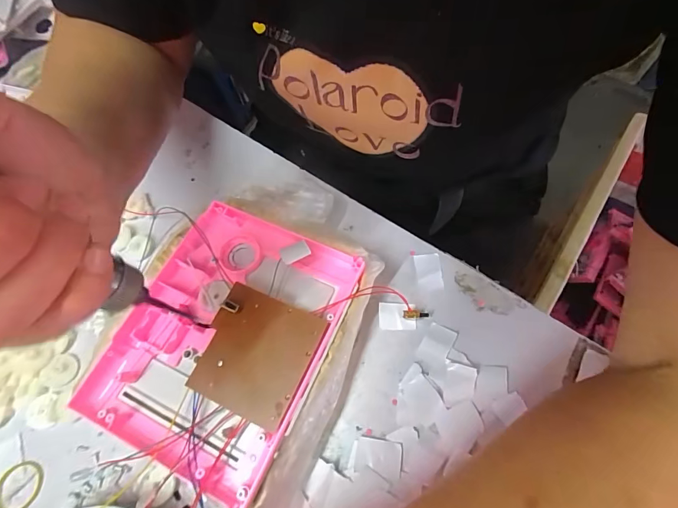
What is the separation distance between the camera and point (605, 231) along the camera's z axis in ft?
2.507

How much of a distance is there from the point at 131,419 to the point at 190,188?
20.3 centimetres

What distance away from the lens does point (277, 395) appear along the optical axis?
0.246m

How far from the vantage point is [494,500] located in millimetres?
145

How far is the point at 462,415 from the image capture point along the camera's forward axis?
0.855ft

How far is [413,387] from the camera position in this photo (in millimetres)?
273

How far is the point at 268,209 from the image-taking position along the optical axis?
299 mm

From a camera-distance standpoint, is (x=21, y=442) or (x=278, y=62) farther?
(x=21, y=442)

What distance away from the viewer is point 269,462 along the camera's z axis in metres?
0.232

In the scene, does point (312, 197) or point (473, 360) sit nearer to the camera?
point (473, 360)

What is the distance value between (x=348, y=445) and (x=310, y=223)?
0.160 m

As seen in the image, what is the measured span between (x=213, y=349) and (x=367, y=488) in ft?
0.437

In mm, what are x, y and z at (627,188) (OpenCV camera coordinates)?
(615, -140, 751)

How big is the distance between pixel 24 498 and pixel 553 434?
333mm

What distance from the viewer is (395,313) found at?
0.296 m

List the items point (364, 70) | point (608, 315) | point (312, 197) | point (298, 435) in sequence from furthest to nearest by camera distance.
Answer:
point (608, 315)
point (312, 197)
point (298, 435)
point (364, 70)

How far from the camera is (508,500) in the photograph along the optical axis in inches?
5.57

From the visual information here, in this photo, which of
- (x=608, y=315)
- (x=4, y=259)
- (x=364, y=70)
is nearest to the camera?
(x=4, y=259)

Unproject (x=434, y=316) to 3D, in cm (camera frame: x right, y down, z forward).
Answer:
(7.5, 4.7, 29.1)

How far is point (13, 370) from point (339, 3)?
344mm

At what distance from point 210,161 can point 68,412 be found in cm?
23.0

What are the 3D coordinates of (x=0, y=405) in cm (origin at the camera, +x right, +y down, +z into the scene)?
(-24.2, 10.7, 29.9)

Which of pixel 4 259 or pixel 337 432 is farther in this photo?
pixel 337 432
